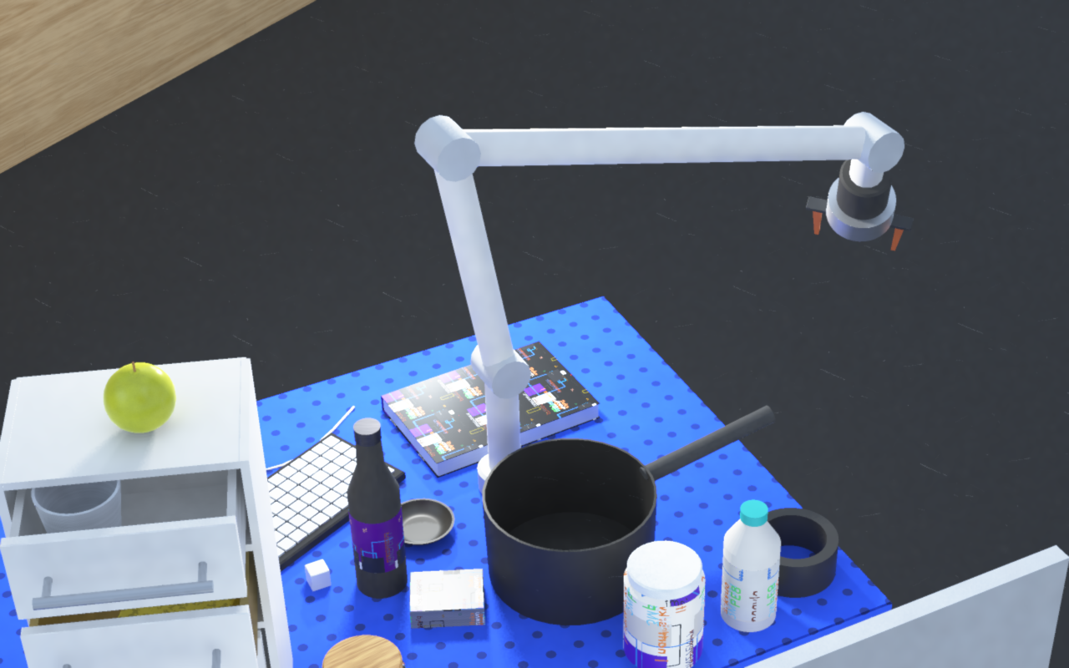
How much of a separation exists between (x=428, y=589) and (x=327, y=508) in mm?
203

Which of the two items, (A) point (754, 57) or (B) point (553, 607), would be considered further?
(A) point (754, 57)

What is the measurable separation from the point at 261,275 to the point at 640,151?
2.098 m

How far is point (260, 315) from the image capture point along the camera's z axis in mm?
3897

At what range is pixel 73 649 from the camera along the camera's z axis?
169.7 centimetres

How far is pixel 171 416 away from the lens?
1.756 meters

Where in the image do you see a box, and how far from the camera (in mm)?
[447,599], 2102 mm

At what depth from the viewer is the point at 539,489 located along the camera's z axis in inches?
87.59

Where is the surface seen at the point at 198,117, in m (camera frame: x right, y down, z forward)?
(-0.837, -0.540, 4.608)

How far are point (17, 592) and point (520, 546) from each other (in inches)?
23.37

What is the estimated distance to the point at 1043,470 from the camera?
342.3cm

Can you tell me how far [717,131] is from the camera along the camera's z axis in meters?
2.084

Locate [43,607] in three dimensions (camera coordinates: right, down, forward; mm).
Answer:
(-432, 241, 1628)

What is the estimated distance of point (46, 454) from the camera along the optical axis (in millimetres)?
1714

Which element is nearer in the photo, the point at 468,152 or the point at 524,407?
the point at 468,152

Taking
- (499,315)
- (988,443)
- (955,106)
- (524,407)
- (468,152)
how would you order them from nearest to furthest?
(468,152) < (499,315) < (524,407) < (988,443) < (955,106)

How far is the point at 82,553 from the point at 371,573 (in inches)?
20.89

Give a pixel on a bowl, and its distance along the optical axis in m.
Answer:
(426,521), 2.246 m

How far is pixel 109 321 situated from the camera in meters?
3.894
